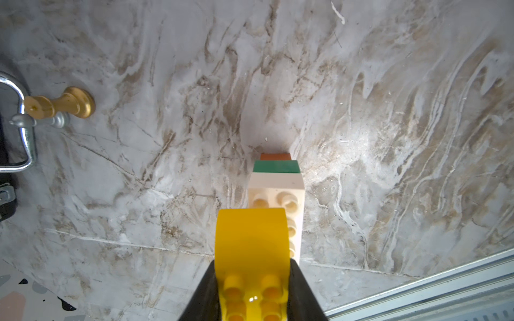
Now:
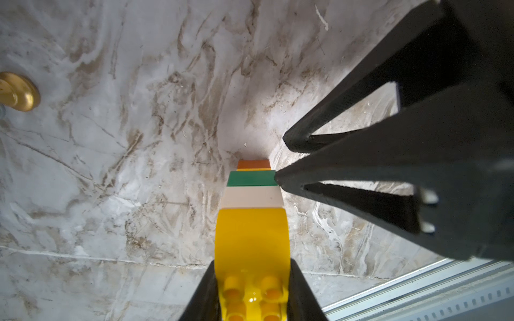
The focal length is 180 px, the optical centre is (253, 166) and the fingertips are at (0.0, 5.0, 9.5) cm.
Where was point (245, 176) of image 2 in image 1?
[268, 163]
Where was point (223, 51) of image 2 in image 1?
[244, 53]
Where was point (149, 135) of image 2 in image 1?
[180, 134]
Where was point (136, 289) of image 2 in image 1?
[169, 275]
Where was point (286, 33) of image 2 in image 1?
[303, 31]
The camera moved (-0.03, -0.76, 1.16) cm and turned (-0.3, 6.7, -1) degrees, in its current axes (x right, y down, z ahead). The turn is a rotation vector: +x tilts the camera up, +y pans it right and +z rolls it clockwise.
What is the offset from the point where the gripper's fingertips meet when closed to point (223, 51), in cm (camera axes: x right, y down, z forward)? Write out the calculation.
Same point in image 1: (244, 53)
Lens distortion: small
Without the rotation = (244, 53) rotated by (0.3, -6.7, 1) degrees = (225, 50)
Parallax in x = 225 - 223 = 2 px, too small to triangulate
Depth by eye ≈ 14.6 cm
Right of the camera ≈ -2.5 cm
Down from the camera ≈ -8.8 cm
From the fingertips = (right, down, depth) - fingertips = (-2.5, -8.8, 14.6) - (0.0, 5.0, 9.5) = (-2.5, -13.8, 5.1) cm
Is that point where the fingertips would close? no
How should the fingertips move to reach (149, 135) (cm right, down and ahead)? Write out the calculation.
Same point in image 1: (180, 134)
Lens distortion: small
Without the rotation = (180, 134) rotated by (0.3, -6.7, 1) degrees = (155, 130)
Parallax in x = 155 - 149 = 6 px, too small to triangulate
Depth by eye ≈ 17.4 cm
Right of the camera ≈ -10.1 cm
Down from the camera ≈ -2.8 cm
From the fingertips = (right, down, depth) - fingertips = (-10.1, -2.8, 17.4) - (0.0, 5.0, 9.5) = (-10.1, -7.8, 7.9) cm
Is that point where the fingertips would close? no
